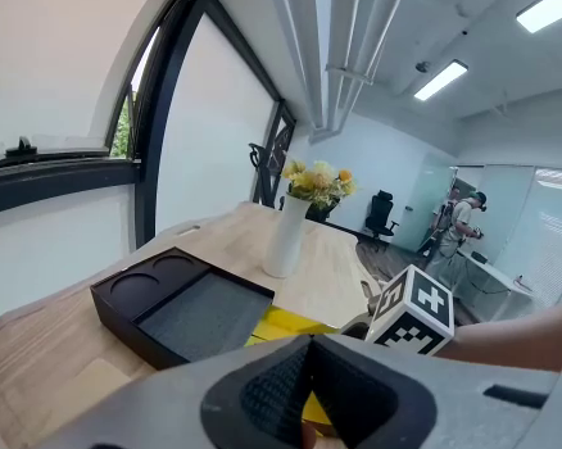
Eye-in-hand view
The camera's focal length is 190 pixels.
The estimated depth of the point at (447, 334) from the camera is 123 millimetres.
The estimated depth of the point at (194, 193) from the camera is 1274 millimetres.
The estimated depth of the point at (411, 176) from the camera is 3616 millimetres.
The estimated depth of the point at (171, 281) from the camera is 320 millimetres.
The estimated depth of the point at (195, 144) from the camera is 1129 millimetres.
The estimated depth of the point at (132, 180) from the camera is 743 millimetres.
